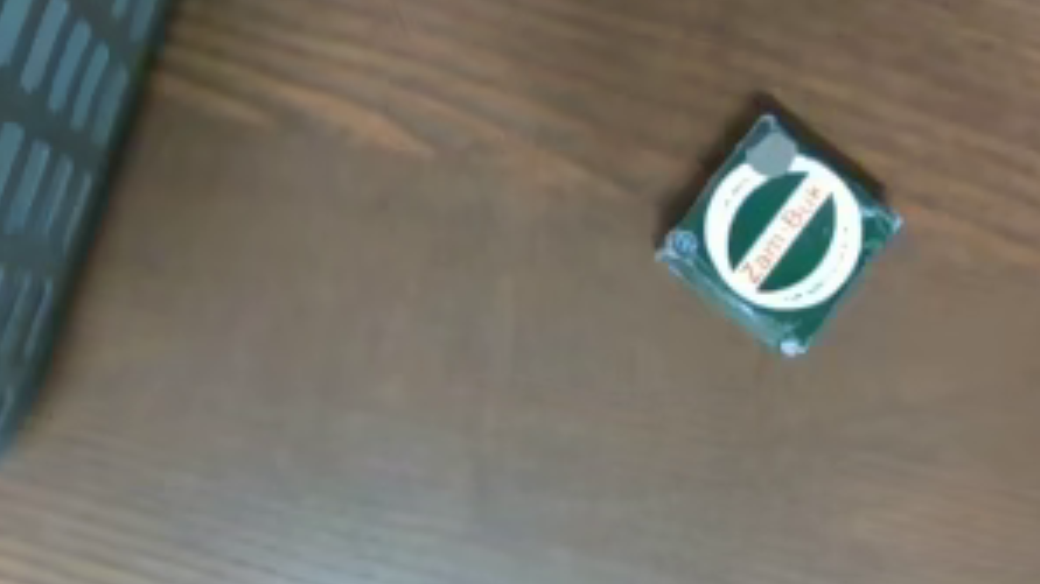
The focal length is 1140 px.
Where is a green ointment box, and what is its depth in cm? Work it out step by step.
Location: (772, 246)
Edges: (725, 308), (838, 161)
Size in pixels = √((838 − 725)² + (308 − 161)²) = 185 px
Physical size ≈ 6.7 cm
Depth = focal length × physical size / size in pixels = 1140 × 6.7 / 185 = 41.3 cm
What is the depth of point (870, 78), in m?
0.439
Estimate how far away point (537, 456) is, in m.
0.417
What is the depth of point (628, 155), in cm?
42.9
